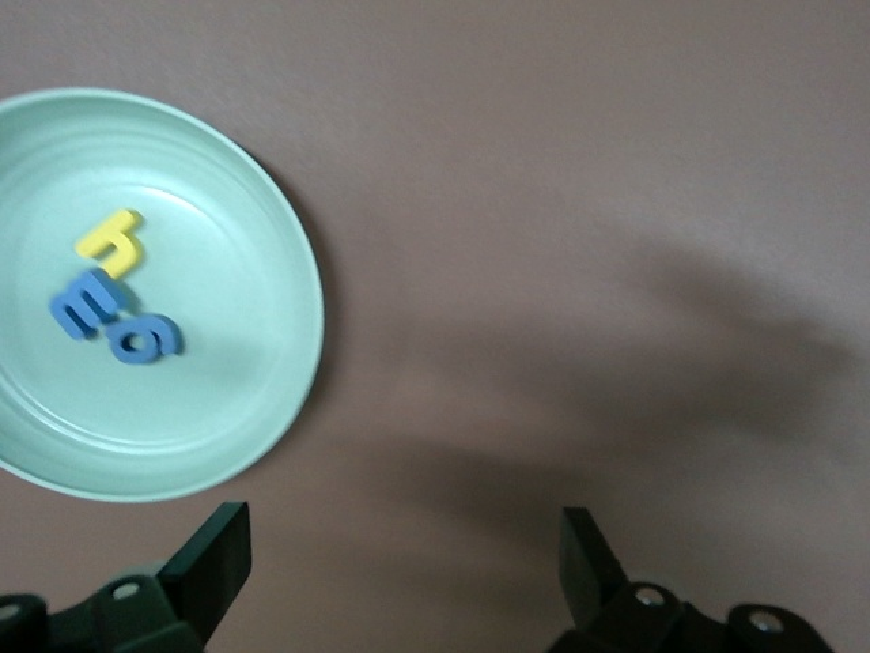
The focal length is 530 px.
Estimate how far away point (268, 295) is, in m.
0.277
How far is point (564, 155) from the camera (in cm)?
28.4
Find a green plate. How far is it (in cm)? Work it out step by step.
Position in the image: (231, 272)
Edge pixels: (161, 104), (161, 499)
Size in pixels = 499 - 104 = 395 px
True size ~ 19.4 cm
Distance = focal length * true size / size in pixels = 530 * 19.4 / 395 = 26.0 cm
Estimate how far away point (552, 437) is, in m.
0.315
